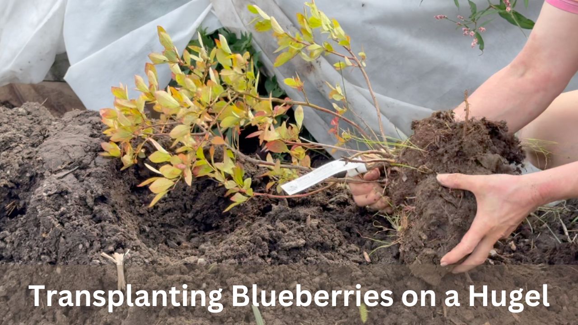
Question: Tell me the distance between the camera and the clump of dirt located at [435, 199].
[1] 80.3 centimetres [2] 112.7 centimetres
Answer: 2

Question: How much deeper does point [415, 58] sit in the image than the white plastic plant tag located at [320, 175]?
[1] 168.8 centimetres [2] 46.4 centimetres [3] 321.9 centimetres [4] 88.5 centimetres
Answer: 2

Question: Does point [364, 206] fall at a range of less than 240 centimetres from the camera?
[1] No [2] Yes
Answer: 2

Question: Find the distance between point [44, 242] and the camera.
[1] 168.2 centimetres [2] 236.1 centimetres [3] 119.9 centimetres
Answer: 3

Question: Checking: how far is point [487, 141] from my camera right now?
[1] 195.8 centimetres [2] 69.7 centimetres [3] 116.8 centimetres
Answer: 3

Question: Compute the norm of the vector from point [44, 242] to the clump of dirt located at [435, 199].
[1] 54.1 centimetres [2] 76.9 centimetres [3] 38.1 centimetres [4] 109.3 centimetres
Answer: 1

